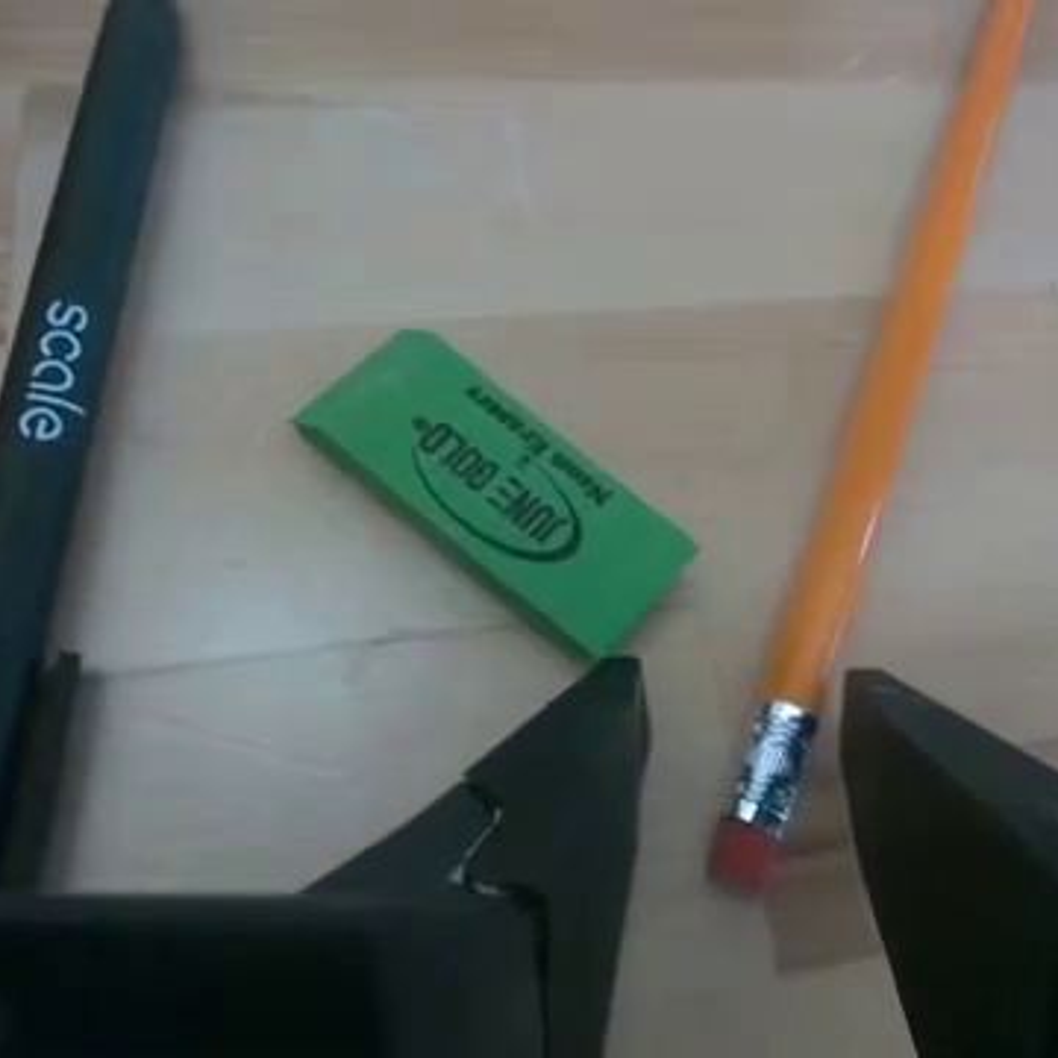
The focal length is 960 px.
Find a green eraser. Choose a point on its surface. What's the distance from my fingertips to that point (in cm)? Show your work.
Where the fingertips would meet: at (739, 696), depth ≈ 10.9 cm
Green eraser: at (492, 530), depth ≈ 10.0 cm
Forward = object depth - fingertip depth = 10.0 - 10.9 = -0.9 cm
Right of the fingertips ≈ -2.7 cm
Down from the fingertips ≈ -1.9 cm
Distance = √(forward² + right² + down²) = √((-0.9)² + (-2.7)² + (-1.9)²) = 3.4 cm
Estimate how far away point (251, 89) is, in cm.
12.1
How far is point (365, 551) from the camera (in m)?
0.101
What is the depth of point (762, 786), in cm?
9.8
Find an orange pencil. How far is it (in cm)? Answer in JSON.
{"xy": [886, 442], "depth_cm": 11.5}
